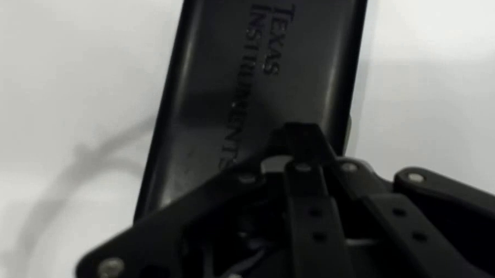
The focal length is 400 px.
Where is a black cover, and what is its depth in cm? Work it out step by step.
Location: (261, 72)
Opposite edges: (173, 49), (354, 78)
Size in pixels = sqrt((354 - 173)^2 + (78 - 49)^2) = 183 px
Actual size ≈ 7.8 cm
Distance = focal length * actual size / size in pixels = 400 * 7.8 / 183 = 17.0 cm
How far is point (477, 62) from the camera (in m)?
0.189
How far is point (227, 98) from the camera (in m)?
0.169
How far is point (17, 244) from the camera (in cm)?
18.9
